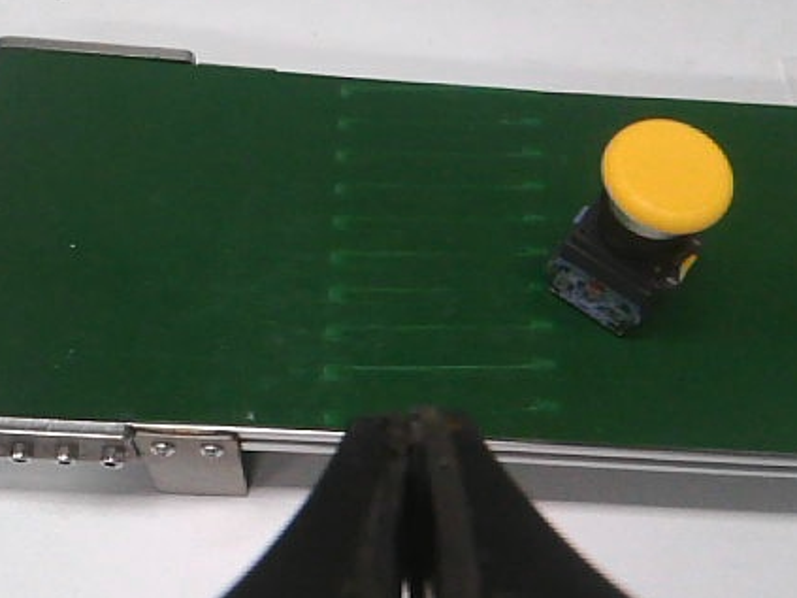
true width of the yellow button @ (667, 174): 3.7cm
